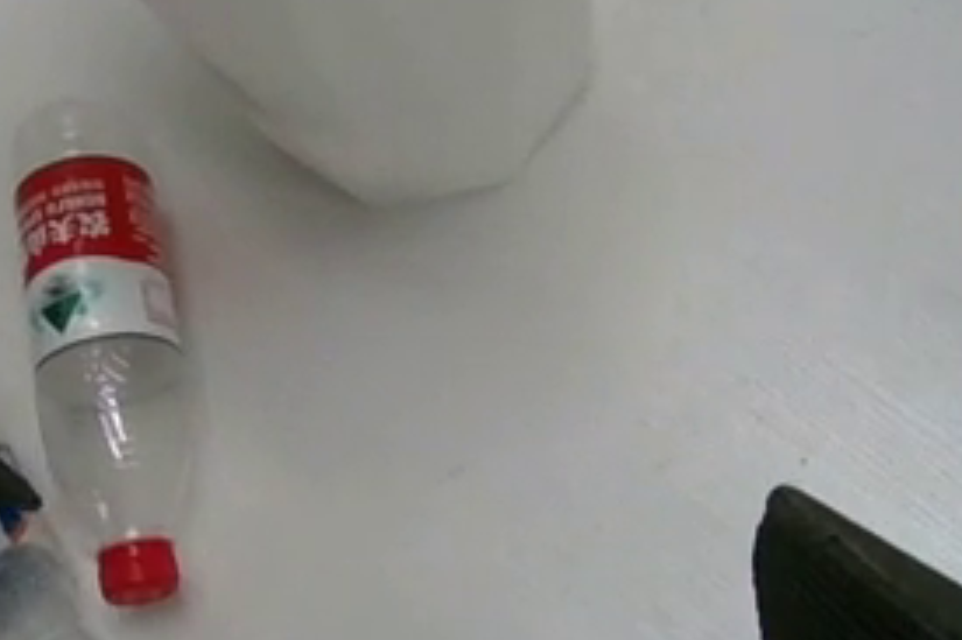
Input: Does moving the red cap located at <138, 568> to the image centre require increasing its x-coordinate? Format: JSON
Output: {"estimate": "yes"}
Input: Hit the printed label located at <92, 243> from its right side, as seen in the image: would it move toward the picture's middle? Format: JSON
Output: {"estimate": "no"}
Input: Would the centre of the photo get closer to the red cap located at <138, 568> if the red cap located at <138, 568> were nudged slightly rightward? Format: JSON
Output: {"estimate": "yes"}
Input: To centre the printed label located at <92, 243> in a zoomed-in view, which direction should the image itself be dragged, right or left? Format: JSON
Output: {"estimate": "right"}
